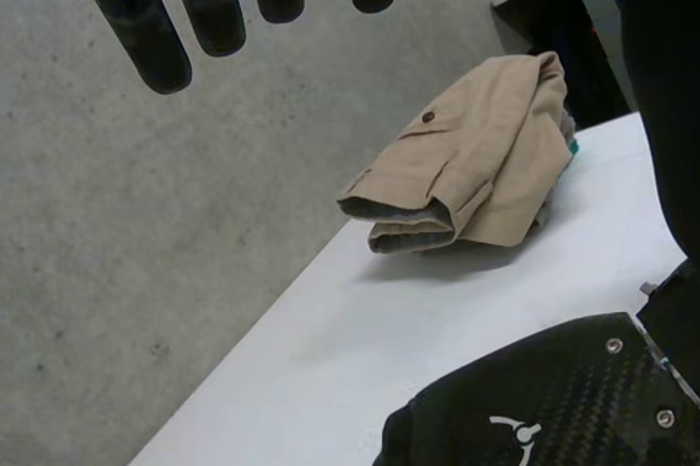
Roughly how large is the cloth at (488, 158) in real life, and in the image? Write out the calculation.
Physical span ~ 26.1 cm
Edges: (396, 252), (564, 83)
Span in the image = sqrt((564 - 396)**2 + (252 - 83)**2) = 238 px
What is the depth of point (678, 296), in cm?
18.5
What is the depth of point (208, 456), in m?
0.567
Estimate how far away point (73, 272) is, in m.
0.672
